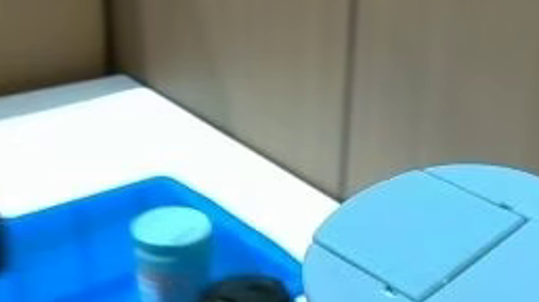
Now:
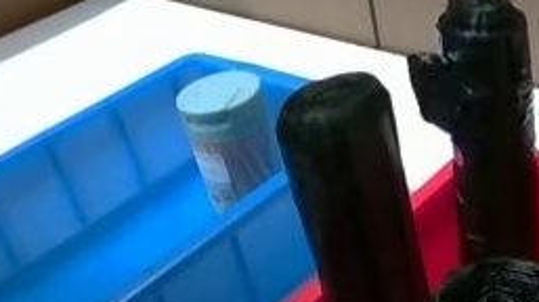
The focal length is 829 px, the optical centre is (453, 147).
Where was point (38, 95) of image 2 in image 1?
[18, 163]
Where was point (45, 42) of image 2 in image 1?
[41, 111]
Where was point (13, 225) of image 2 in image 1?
out of view
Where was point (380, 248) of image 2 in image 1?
out of view
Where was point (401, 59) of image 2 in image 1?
hidden
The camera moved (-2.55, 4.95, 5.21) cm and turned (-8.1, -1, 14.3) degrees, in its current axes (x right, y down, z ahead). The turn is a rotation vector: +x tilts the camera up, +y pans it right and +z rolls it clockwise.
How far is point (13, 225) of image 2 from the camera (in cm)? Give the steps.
Match in image 1: out of view, so can't triangulate
Depth by eye ≈ 47.9 cm
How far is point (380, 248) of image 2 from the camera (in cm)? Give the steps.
Match in image 1: out of view, so can't triangulate
Depth by eye ≈ 30.5 cm
